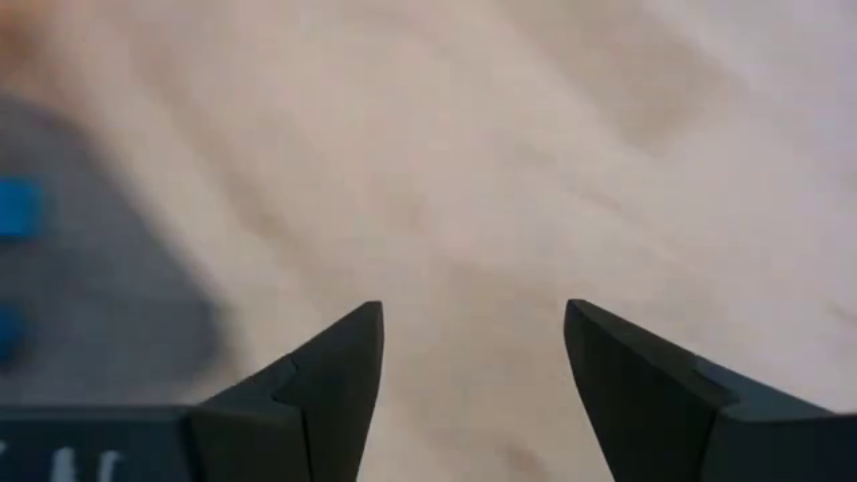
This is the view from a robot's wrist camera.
the blue bar block at column 19, row 189 offset from fingertips (inches): left by 9.1, up by 0.1, forward by 5.1
